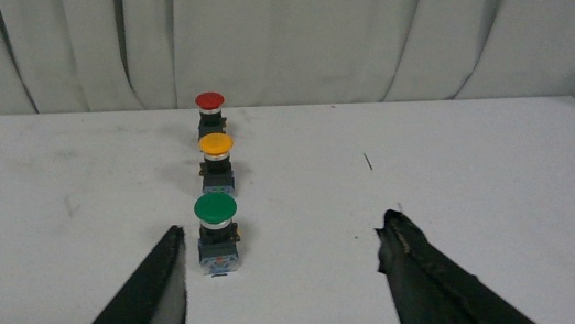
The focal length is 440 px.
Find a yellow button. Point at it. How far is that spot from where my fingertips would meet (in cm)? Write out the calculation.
Where the fingertips would meet: at (263, 230), depth ≈ 10.0 cm
Yellow button: at (217, 143), depth ≈ 47.7 cm
Ahead = object depth - fingertip depth = 47.7 - 10.0 = 37.7 cm
Right of the fingertips ≈ -2.0 cm
Down from the fingertips ≈ -1.0 cm
Total distance = √(ahead² + right² + down²) = √(37.7² + (-2.0)² + (-1.0)²) = 37.8 cm
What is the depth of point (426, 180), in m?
0.53
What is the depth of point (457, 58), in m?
0.65
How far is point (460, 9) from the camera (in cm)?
59.9
